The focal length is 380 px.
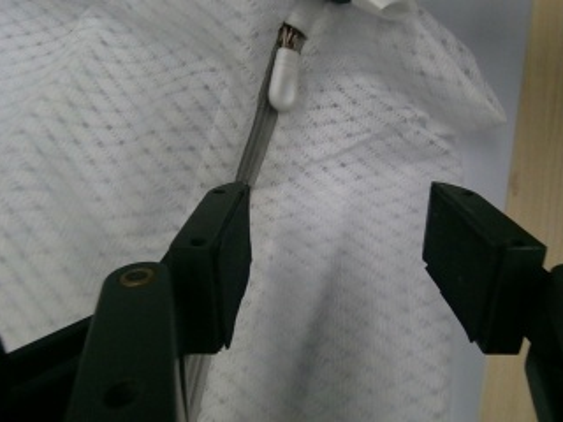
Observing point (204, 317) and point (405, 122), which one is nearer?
point (204, 317)

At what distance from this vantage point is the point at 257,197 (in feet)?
0.480

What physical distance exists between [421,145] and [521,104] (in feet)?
0.242

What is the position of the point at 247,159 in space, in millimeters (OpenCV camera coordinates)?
(-13, -20, 150)

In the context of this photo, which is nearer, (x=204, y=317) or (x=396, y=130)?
(x=204, y=317)

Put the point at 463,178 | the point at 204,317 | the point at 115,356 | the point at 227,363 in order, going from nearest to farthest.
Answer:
the point at 115,356, the point at 204,317, the point at 227,363, the point at 463,178

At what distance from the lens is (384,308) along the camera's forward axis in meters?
0.133

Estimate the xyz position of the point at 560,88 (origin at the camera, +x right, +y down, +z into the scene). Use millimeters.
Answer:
(148, -65, 189)

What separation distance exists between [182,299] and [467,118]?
138mm

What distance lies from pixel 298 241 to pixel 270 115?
5.4 cm

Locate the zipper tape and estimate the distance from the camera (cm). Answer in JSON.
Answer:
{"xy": [257, 145], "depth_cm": 15.2}

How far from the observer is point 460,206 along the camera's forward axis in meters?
0.084

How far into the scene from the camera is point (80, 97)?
0.151 meters

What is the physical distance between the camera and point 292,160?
150 millimetres

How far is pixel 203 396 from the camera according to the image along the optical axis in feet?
0.400

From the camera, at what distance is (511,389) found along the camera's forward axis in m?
0.140

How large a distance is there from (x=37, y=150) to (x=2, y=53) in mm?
50

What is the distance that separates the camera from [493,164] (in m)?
0.157
